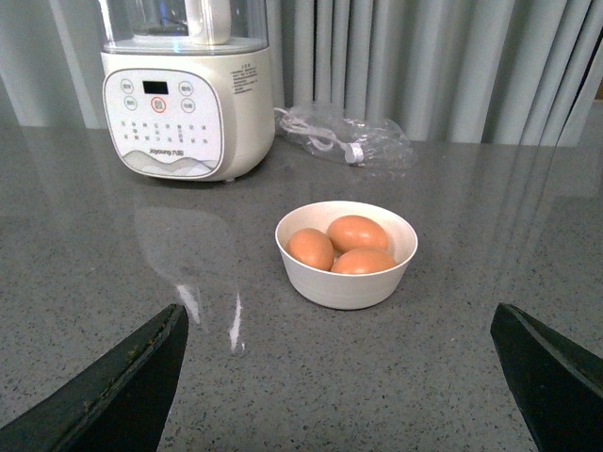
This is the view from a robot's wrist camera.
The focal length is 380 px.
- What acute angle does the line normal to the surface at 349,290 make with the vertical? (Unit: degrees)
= 76
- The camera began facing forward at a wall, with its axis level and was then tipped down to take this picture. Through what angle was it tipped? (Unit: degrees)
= 30
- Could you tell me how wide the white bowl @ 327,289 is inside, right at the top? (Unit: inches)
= 4
